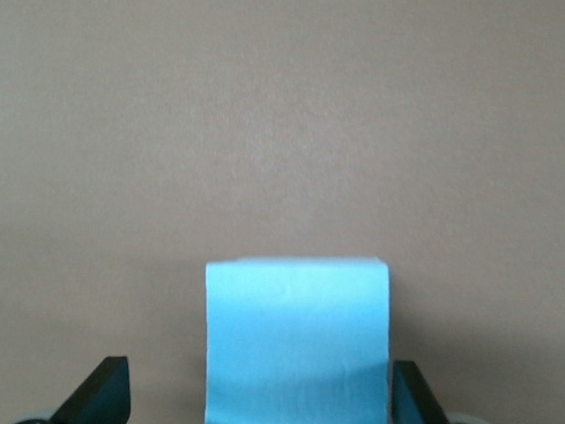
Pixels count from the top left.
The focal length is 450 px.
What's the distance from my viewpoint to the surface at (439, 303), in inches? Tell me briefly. Somewhere near 7.7 inches.
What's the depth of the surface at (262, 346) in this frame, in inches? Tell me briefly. I'd say 5.9 inches.
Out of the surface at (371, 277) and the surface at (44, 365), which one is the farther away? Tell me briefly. The surface at (44, 365) is farther.
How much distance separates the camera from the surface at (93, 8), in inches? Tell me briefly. Looks like 9.0 inches.
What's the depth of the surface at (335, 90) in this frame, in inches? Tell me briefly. The depth is 8.2 inches.
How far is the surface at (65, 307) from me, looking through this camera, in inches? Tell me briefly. I'd say 8.6 inches.
